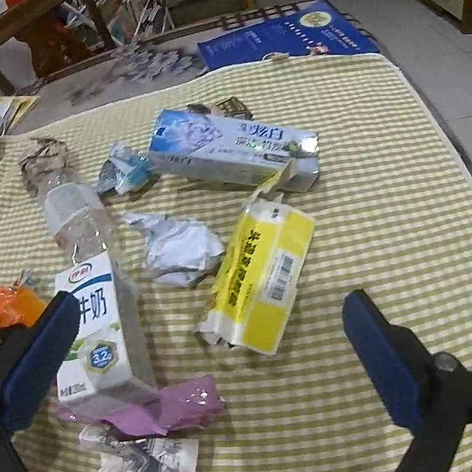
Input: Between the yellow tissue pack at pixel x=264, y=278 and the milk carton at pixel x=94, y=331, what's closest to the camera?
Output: The milk carton, I think.
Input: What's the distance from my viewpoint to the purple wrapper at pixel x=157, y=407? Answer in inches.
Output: About 6.9 in.
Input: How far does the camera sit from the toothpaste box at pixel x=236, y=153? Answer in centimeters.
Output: Around 27.9 cm.
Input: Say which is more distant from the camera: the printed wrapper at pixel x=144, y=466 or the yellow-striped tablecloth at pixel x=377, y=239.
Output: The yellow-striped tablecloth, it's more distant.
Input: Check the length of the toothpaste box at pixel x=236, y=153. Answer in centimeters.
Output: I'd put the toothpaste box at pixel x=236, y=153 at 14.6 cm.
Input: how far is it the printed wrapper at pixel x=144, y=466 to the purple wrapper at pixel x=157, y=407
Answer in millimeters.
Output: Looks like 52 mm.
